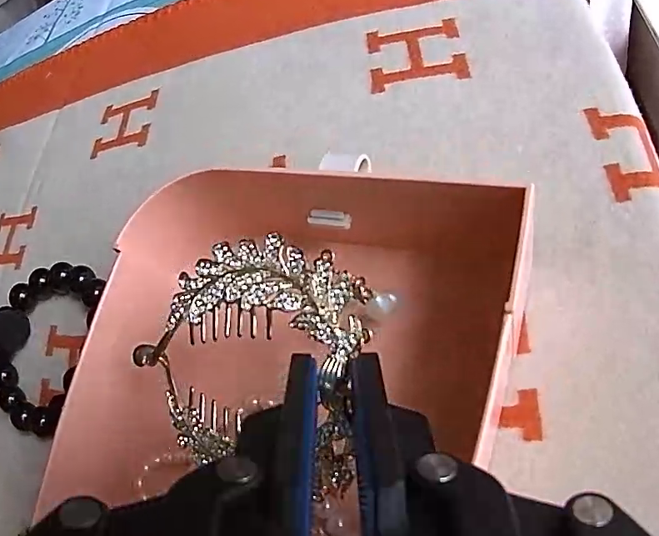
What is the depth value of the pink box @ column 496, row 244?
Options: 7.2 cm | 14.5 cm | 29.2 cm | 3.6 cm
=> 14.5 cm
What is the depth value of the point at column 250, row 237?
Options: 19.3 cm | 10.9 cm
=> 19.3 cm
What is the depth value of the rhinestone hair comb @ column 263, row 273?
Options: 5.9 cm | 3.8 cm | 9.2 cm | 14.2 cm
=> 14.2 cm
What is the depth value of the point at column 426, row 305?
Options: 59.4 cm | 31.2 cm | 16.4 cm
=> 16.4 cm
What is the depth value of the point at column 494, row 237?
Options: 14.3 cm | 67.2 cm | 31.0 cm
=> 14.3 cm
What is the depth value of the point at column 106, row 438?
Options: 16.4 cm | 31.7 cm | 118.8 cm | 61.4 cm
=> 16.4 cm
